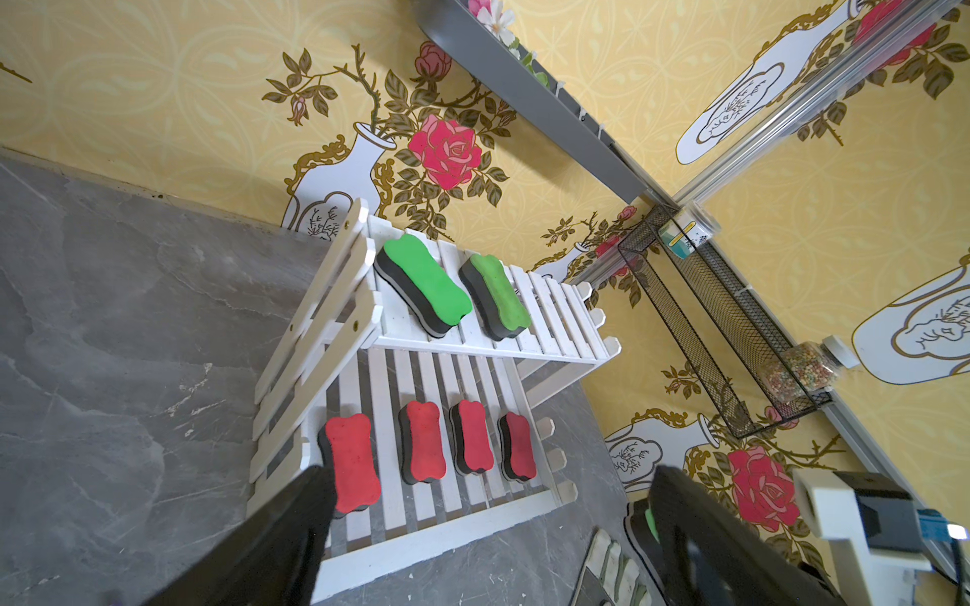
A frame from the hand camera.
[INFO] the green eraser at (x=405, y=263) lateral position vs fingertips (mm): left: 55
[INFO] the green eraser at (x=405, y=263) camera distance (mm): 227
